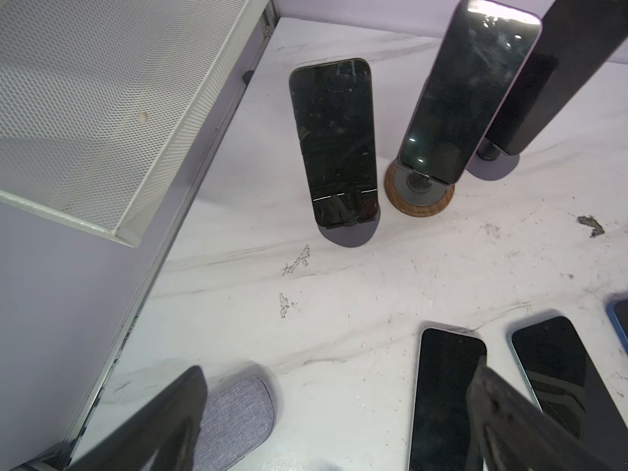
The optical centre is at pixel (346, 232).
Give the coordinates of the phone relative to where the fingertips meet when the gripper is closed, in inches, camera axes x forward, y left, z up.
(6.1, 0.2, 5.2)

